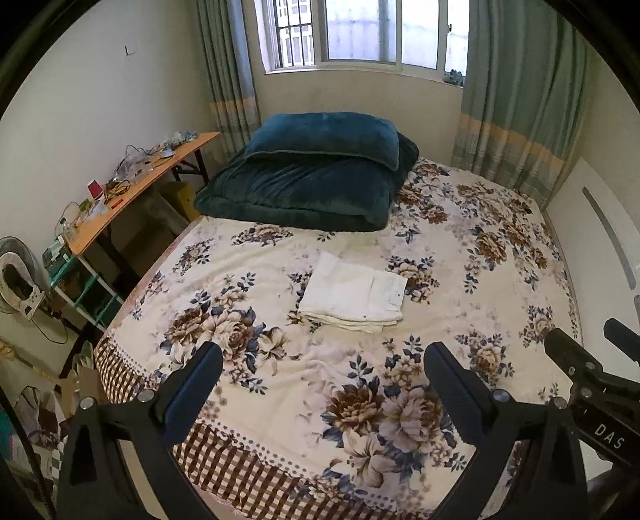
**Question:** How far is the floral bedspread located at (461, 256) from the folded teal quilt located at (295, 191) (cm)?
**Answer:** I'd say 67 cm.

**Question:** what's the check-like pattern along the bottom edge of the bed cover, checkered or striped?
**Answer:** checkered

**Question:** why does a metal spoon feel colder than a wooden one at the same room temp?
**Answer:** metal conducts heat away from your hand faster

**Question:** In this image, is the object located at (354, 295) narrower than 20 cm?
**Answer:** no

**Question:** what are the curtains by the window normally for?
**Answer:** They block light and give privacy.

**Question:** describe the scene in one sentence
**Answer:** A bedroom seen from above two black grippers, with a flower-print bed holding a folded white cloth and a dark teal quilt, a cluttered desk on the left and a curtained window behind.

